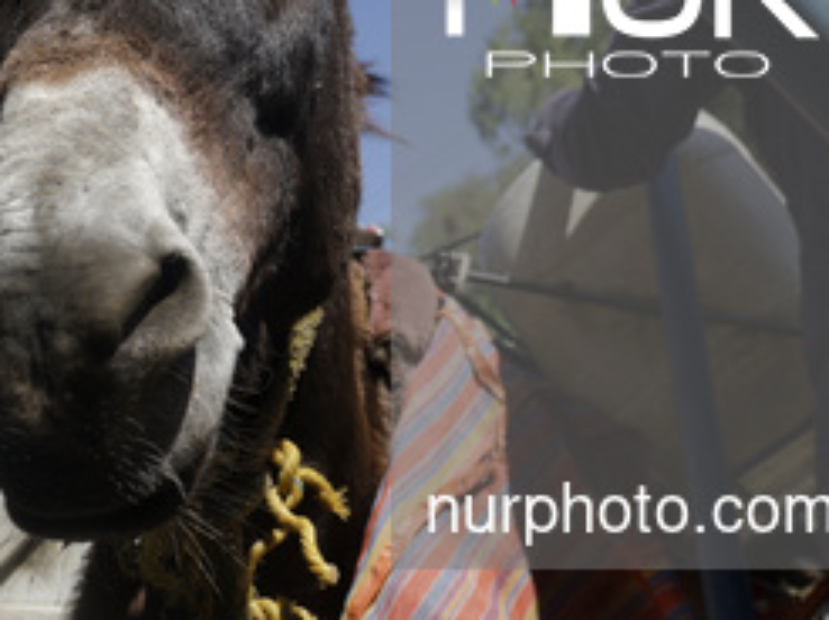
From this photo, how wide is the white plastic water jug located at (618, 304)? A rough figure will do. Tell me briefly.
About 24cm.
